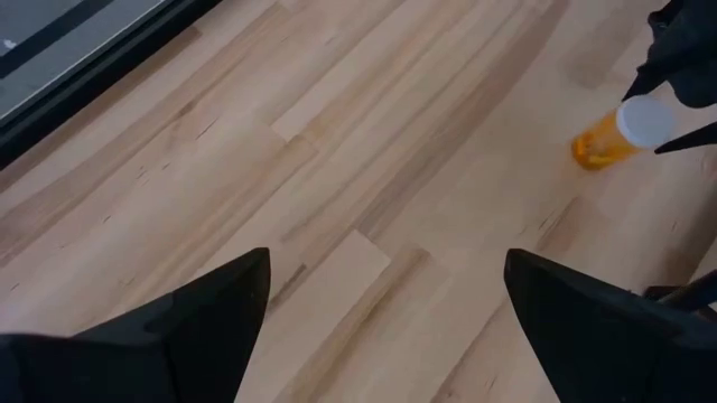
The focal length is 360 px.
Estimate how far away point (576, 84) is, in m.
0.372
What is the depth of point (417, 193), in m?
0.328
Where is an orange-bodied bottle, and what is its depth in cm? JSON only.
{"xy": [635, 128], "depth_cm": 28.2}
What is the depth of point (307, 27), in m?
0.363
